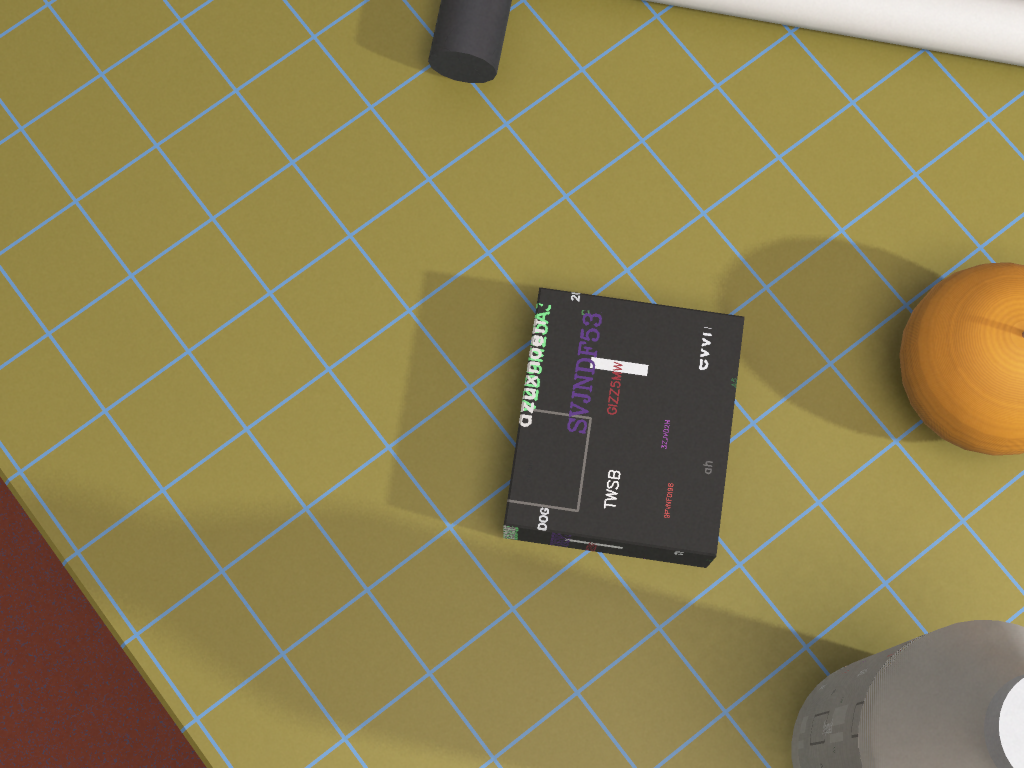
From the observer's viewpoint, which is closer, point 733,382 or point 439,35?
point 733,382

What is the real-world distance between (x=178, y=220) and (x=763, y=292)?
0.225 meters

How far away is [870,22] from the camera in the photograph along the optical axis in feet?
2.103

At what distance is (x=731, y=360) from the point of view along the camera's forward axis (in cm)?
59.7

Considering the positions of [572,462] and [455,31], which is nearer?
[572,462]

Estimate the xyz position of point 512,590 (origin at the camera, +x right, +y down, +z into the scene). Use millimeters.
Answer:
(0, 75, 607)

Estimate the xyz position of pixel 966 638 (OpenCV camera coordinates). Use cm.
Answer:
(12.5, 7.0, 46.1)

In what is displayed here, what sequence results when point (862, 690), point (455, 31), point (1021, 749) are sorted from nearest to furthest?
1. point (1021, 749)
2. point (862, 690)
3. point (455, 31)

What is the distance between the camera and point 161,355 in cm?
62.7

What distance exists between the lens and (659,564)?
0.609 m

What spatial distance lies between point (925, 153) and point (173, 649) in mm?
341

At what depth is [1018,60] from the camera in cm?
64.4

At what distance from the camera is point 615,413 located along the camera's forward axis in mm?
592

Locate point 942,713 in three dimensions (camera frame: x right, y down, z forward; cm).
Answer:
(11.4, 8.7, 44.1)

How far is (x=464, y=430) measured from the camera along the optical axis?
24.45 inches

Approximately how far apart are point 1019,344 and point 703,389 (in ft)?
0.356

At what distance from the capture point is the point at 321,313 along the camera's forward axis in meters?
0.632

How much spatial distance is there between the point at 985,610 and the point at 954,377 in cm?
9.3

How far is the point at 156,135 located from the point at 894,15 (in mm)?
288

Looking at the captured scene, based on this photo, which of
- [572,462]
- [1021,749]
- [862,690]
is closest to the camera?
[1021,749]

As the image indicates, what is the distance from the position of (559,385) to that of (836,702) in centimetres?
14.7

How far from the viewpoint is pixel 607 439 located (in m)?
0.589
